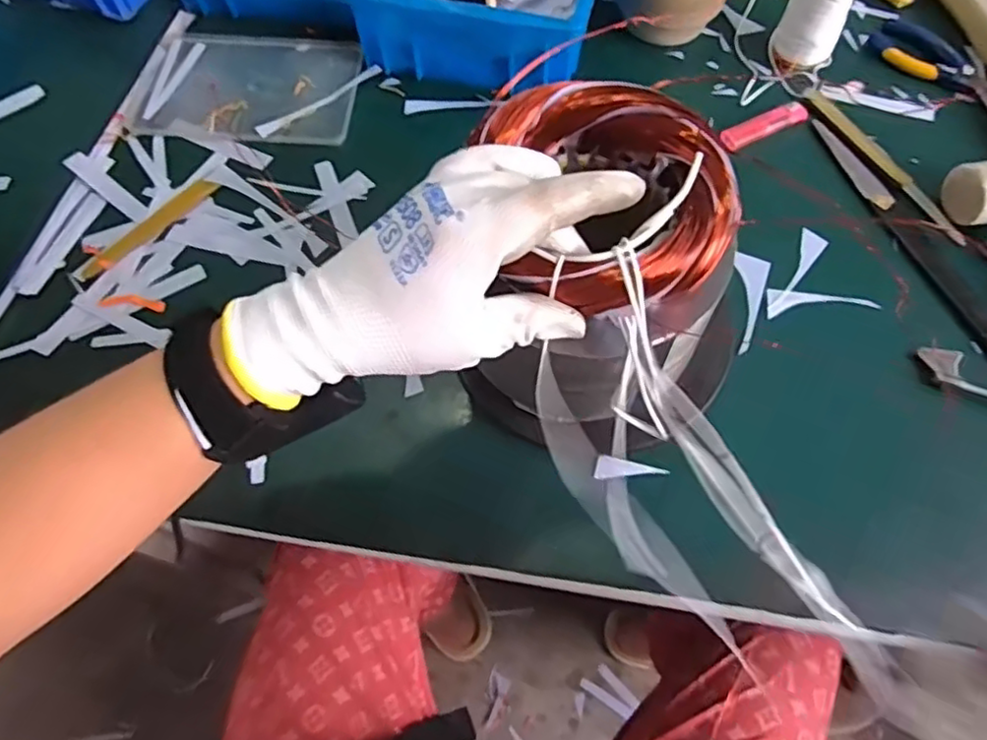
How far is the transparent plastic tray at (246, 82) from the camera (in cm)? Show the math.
Endpoints: (136, 97), (353, 109)
Actual size ≈ 19.1 cm
Size in the image = √((353 - 136)² + (109 - 97)²) = 217 px
Focal length ≈ 660 px
Depth = focal length × actual size / size in the image = 660 × 19.1 / 217 = 58.1 cm
